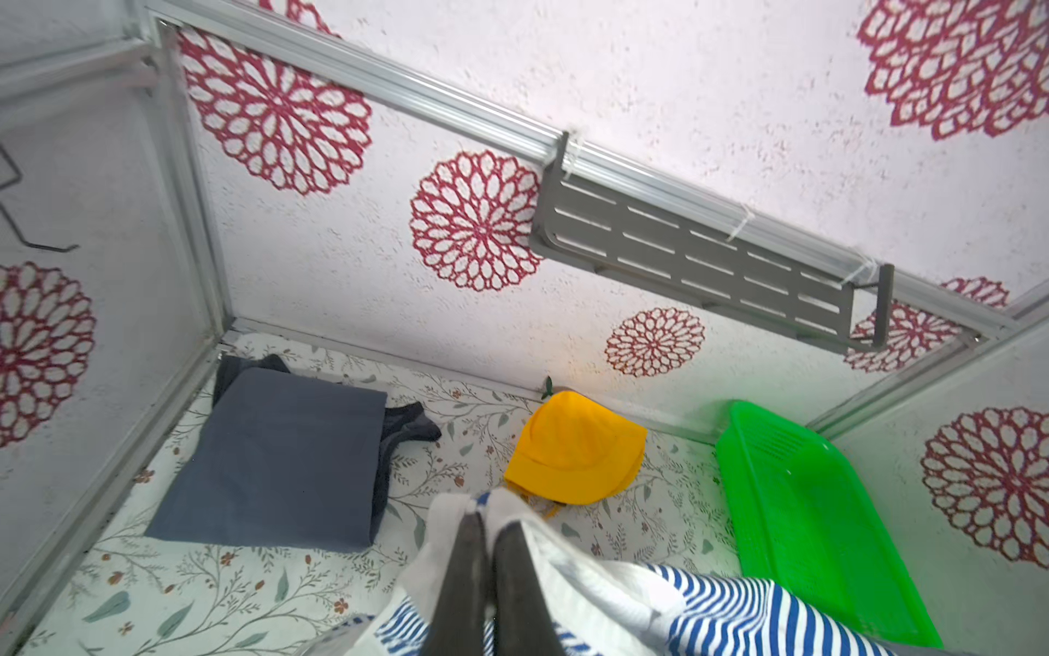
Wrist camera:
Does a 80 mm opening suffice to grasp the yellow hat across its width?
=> no
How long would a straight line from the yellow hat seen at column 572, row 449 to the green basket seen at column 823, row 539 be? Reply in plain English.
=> 525 mm
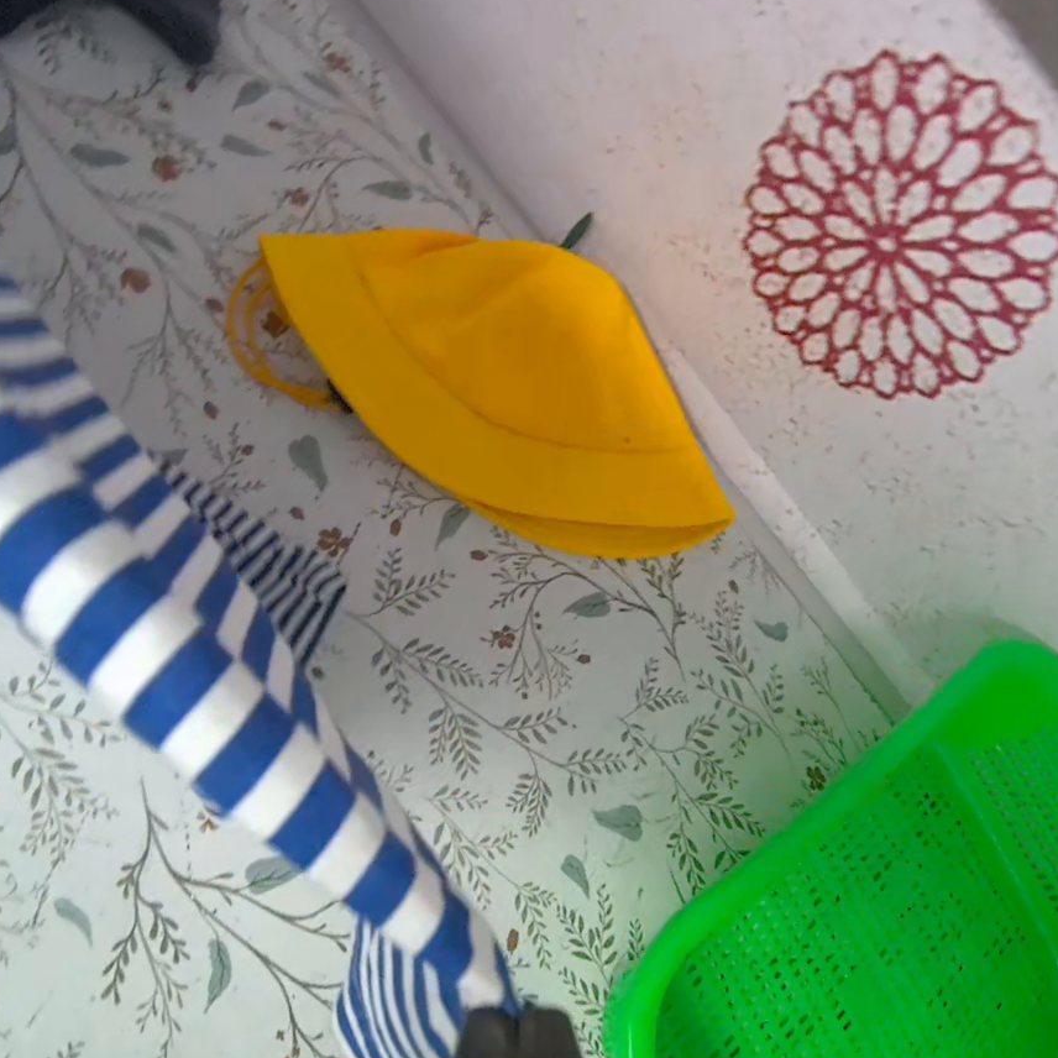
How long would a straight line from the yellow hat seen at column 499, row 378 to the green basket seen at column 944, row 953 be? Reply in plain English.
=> 436 mm
